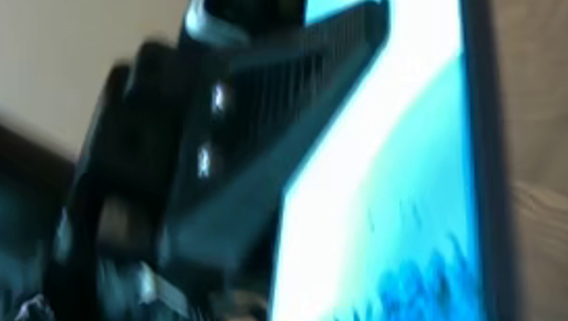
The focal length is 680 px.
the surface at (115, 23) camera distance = 88.2 cm
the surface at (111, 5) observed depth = 88.1 cm
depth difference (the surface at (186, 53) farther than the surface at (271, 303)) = 6.4 cm
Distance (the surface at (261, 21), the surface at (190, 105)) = 5.5 cm
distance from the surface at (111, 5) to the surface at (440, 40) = 81.8 cm
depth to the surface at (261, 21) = 24.5 cm
